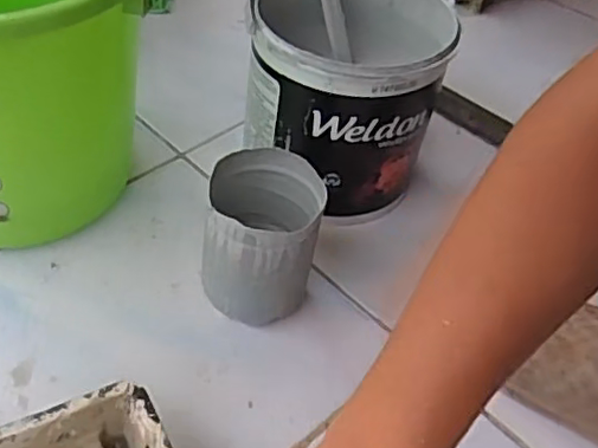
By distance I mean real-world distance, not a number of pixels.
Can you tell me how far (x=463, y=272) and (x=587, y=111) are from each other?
3.64 inches

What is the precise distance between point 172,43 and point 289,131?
10.51 inches

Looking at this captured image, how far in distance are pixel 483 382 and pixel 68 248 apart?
394 millimetres

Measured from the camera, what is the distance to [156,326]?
562 millimetres

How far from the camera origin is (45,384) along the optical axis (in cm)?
51.7

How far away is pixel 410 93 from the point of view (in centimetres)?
58.6

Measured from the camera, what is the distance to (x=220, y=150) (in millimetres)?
734

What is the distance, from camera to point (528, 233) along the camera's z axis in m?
0.341

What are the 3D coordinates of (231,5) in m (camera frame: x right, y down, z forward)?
(-0.094, -0.303, 0.934)

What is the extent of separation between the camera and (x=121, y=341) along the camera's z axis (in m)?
0.544

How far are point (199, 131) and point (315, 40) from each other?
158 millimetres

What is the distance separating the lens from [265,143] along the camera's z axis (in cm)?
63.0

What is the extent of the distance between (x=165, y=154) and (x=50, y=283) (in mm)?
196

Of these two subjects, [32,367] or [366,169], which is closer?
[32,367]

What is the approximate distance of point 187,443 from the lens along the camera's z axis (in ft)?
1.640

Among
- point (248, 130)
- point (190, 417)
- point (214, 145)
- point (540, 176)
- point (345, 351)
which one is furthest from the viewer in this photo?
point (214, 145)

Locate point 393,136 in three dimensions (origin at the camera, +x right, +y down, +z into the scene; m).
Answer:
(0.080, -0.077, 0.614)

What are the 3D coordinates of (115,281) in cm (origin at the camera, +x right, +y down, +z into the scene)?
(-15.9, 5.0, 58.9)

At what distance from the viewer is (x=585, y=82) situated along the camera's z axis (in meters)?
0.342

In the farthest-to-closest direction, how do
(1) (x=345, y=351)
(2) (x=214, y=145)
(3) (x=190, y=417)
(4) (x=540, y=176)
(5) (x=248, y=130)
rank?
(2) (x=214, y=145)
(5) (x=248, y=130)
(1) (x=345, y=351)
(3) (x=190, y=417)
(4) (x=540, y=176)

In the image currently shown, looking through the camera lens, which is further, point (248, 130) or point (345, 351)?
point (248, 130)

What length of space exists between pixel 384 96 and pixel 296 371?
0.757 ft

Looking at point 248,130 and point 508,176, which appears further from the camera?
point 248,130
